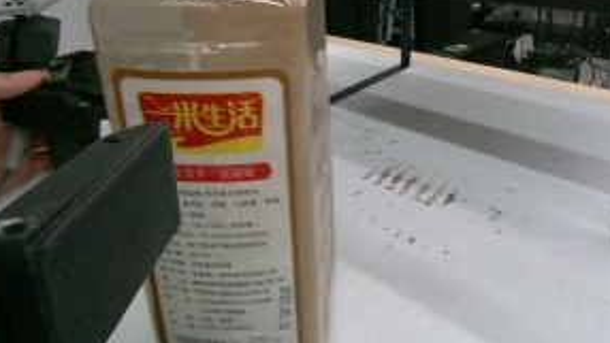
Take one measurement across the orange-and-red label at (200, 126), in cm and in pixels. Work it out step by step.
True span ≈ 1.9 cm
Edges: (200, 94), (200, 152)
Apparent span = 152 − 94 = 58 px
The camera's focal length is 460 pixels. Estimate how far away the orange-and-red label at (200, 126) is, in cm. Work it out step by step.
Distance from the camera = focal length × true span ÷ apparent span = 460 × 1.9 ÷ 58 = 15.1 cm
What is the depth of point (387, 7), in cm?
245.6
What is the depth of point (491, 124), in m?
0.44
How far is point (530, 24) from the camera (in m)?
3.04
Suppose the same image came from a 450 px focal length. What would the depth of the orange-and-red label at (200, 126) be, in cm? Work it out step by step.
Distance from the camera = focal length × true span ÷ apparent span = 450 × 1.9 ÷ 58 = 14.7 cm
